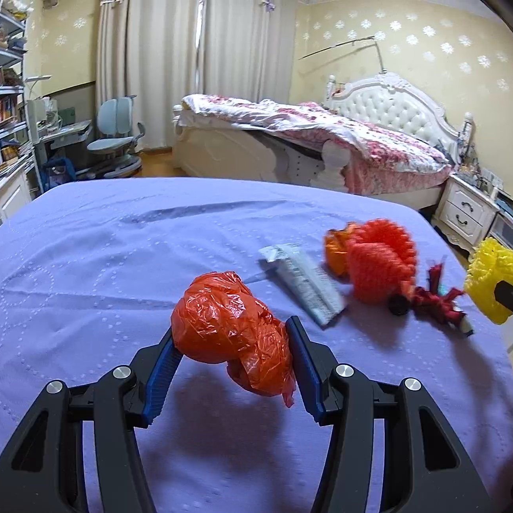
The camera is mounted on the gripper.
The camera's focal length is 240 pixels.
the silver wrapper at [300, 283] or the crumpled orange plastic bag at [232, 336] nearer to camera The crumpled orange plastic bag.
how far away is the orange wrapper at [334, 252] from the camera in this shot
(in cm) 21.5 cm.
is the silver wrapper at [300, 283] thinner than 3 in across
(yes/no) Yes.
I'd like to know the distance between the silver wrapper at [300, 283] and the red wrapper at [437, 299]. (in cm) 14.7 cm.
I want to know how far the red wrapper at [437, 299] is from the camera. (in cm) 17.2 cm.
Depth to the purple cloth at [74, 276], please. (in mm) 200 mm.
